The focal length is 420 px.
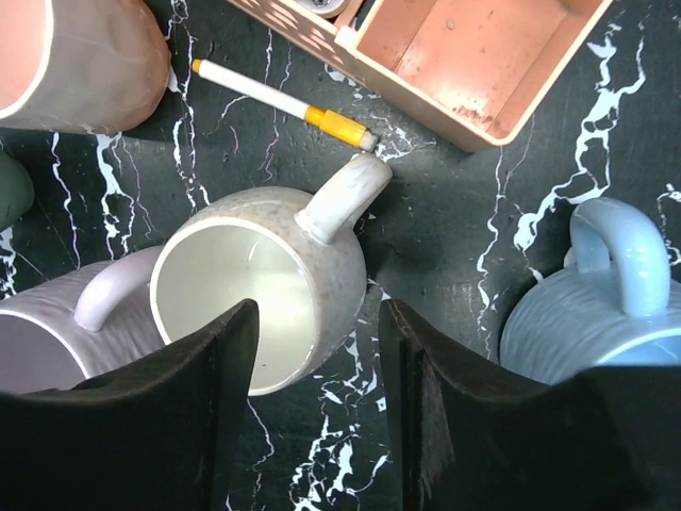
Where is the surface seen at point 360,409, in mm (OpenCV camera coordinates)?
(12, 97, 270)

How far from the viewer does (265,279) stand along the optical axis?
0.853ft

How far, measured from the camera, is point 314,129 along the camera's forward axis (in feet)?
0.780

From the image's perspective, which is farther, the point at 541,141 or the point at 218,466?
the point at 541,141

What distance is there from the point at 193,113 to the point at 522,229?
0.202 m

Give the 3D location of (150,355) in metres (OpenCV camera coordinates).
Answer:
(-0.042, 0.021, 0.091)

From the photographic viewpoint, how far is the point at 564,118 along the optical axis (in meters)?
0.213

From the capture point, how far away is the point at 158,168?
26.1 cm

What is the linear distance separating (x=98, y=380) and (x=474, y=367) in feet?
0.233

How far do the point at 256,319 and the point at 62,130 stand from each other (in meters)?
0.159

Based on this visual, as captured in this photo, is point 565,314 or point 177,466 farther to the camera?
point 565,314

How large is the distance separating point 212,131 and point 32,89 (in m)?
0.095

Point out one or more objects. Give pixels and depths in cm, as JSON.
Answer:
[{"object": "lilac cup", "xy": [64, 330], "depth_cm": 19.7}]

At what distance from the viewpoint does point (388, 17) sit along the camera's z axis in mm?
154

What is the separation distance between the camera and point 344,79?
0.752 ft

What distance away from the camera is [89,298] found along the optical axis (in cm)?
19.7

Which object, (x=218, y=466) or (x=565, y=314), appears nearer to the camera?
(x=218, y=466)

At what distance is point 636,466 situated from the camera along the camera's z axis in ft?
0.106
